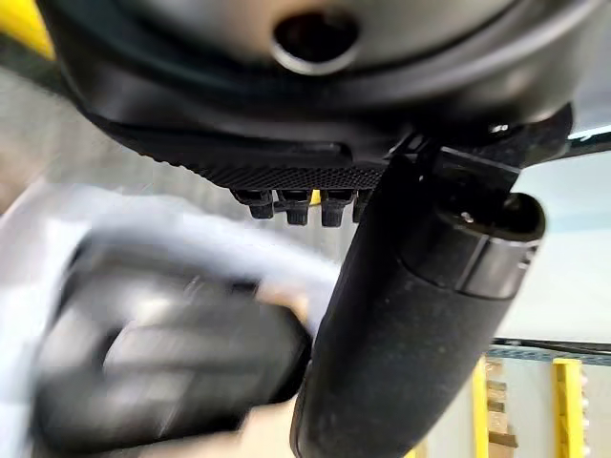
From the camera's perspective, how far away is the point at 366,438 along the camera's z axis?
6.8 cm

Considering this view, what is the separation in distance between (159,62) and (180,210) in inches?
6.18

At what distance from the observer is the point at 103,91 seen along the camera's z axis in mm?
48

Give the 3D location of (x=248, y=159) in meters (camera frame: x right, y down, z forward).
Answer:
(-0.015, -0.017, 0.061)

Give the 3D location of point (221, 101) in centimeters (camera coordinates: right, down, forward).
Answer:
(-1.6, -2.3, 4.9)

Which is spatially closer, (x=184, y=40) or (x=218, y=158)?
(x=184, y=40)

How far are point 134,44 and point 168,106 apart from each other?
1.0 centimetres

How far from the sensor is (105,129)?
57mm

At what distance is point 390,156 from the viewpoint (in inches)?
2.24

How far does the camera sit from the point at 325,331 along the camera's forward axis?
69 millimetres

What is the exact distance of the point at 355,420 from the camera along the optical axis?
0.07m

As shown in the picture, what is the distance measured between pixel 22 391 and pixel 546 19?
8.37 inches

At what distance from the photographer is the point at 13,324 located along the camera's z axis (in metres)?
0.12

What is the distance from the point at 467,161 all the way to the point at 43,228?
0.17 m

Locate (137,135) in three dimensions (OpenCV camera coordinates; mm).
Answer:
(-35, -20, 56)

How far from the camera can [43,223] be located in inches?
5.02

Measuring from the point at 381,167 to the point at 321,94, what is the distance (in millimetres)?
23

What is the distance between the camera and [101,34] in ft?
0.13

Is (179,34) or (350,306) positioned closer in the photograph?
(179,34)

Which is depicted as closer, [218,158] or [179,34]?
[179,34]

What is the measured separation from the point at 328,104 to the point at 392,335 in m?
0.04
